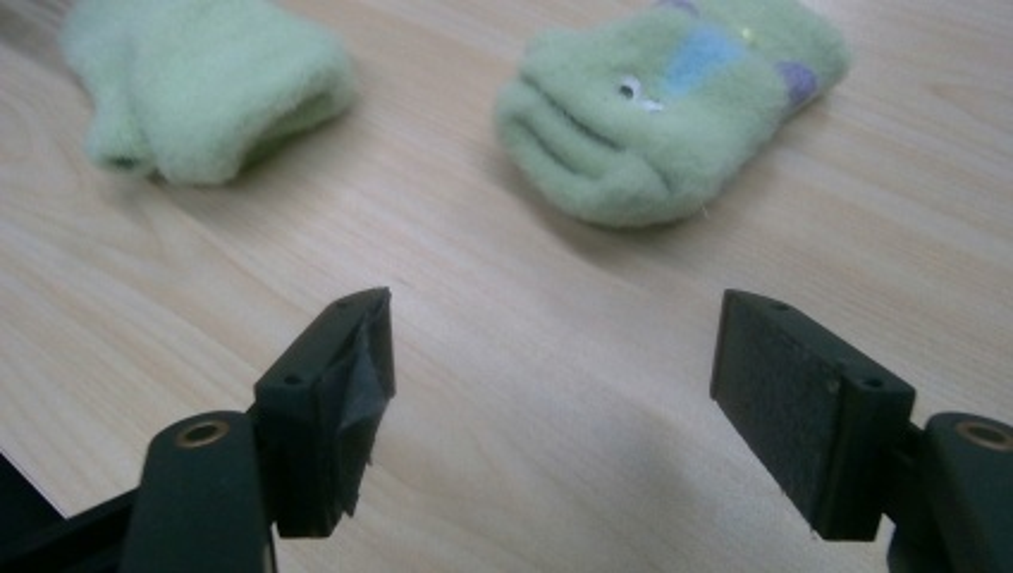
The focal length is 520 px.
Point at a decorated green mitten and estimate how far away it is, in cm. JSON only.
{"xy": [646, 101], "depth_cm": 15.0}
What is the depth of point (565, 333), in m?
0.14
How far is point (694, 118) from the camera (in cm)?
14.5
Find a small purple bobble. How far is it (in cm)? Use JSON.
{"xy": [799, 77], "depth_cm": 16.2}
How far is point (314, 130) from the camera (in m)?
0.19
